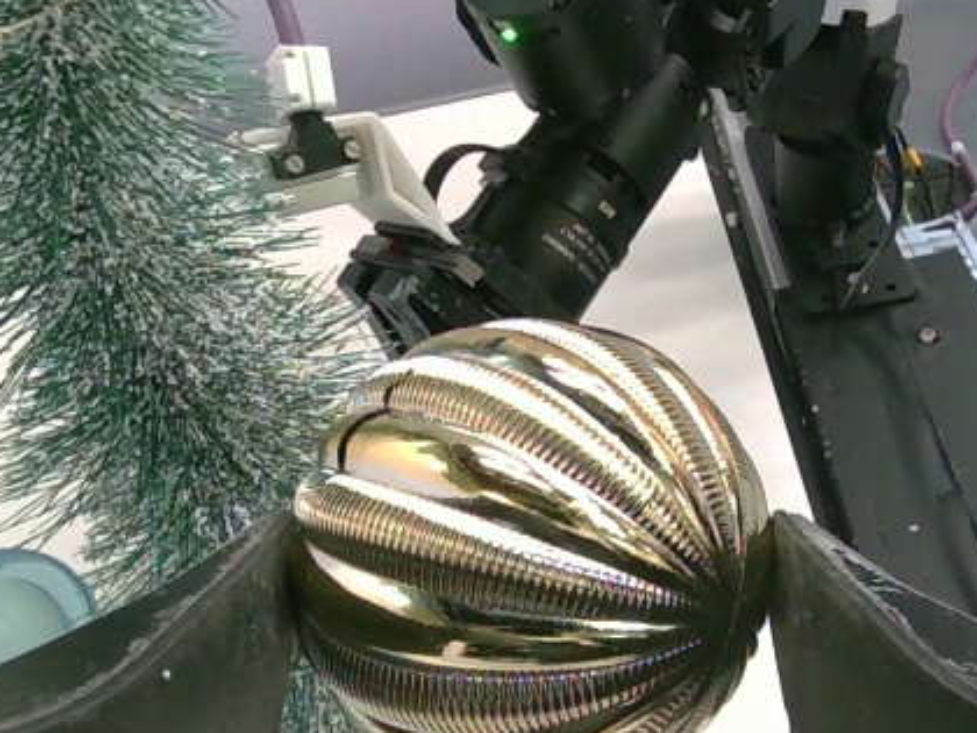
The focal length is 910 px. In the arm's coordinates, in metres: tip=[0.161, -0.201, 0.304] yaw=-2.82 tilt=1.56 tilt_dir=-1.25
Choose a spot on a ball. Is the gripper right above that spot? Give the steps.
Ball: pixel (533, 515)
Spot straight below the gripper: (538, 538)
Gap right in the image ≈ 0.005 m
Gap up in the image ≈ -0.014 m, after correcting for the viewing angle (in raw pixels, the point is above the landing spot)
Image right, in the arm's axes = (cos(yaw), sin(yaw)) = (cos(-2.82), sin(-2.82)) = (-0.949, -0.316)
Image up, in the arm's axes = (-sin(yaw), cos(yaw)) = (0.316, -0.949)
Move = gap right · image right + gap up · image up = 0.005 · (-0.949, -0.316) + (-0.014) · (0.316, -0.949) = (-0.009, 0.012) m
Goal = tip + move = (0.161, -0.201) + (-0.009, 0.012) = (0.152, -0.189) m
Distance to move = √((-0.009)² + 0.012²) = 0.015 m
Lined up (within 0.02 m)? 0.015 < 0.02, so yes
